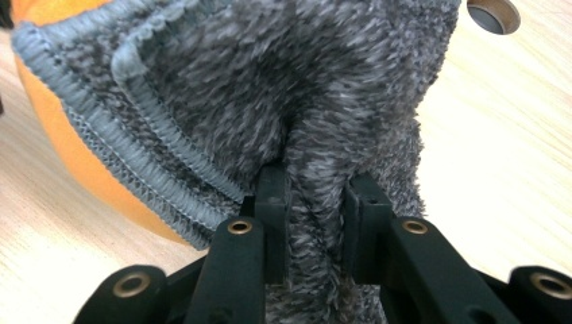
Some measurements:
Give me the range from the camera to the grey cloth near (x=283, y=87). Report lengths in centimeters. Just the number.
8.1
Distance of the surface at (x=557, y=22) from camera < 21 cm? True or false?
false
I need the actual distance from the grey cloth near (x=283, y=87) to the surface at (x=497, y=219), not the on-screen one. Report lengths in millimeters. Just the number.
188
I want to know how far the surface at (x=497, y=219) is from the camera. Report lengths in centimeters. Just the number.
19.2
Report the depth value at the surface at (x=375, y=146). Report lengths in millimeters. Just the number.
90
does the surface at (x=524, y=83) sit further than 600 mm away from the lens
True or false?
false
